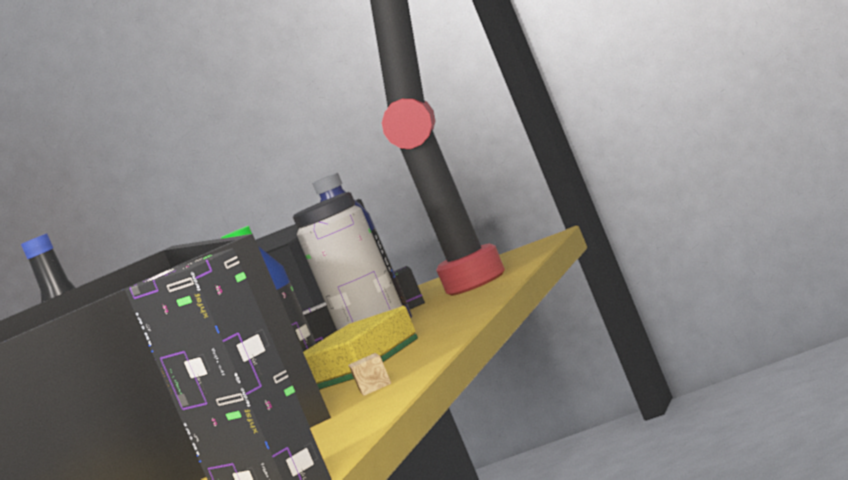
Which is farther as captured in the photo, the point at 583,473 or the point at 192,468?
the point at 583,473

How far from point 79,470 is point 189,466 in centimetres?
9.0

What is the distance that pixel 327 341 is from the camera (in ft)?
6.075

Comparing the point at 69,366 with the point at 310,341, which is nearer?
the point at 69,366

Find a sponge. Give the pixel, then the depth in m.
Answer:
[359,344], 1.802 m

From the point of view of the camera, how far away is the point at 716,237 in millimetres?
4590

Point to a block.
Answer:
(369,374)

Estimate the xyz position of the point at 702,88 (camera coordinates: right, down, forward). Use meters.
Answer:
(0.652, -0.355, 4.535)

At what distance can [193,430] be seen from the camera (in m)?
1.403

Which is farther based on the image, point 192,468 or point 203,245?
point 203,245

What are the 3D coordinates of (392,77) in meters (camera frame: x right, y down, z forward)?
(-0.034, -0.173, 2.063)

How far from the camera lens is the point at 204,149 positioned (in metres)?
4.793

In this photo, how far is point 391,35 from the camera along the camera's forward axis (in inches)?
80.93

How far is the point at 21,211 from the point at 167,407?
3.420 m

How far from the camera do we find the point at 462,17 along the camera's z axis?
461.3 cm

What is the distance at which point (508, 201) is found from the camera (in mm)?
4670

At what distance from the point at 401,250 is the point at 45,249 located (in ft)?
8.901

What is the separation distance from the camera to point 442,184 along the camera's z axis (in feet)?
6.807

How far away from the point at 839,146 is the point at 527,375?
3.052 ft
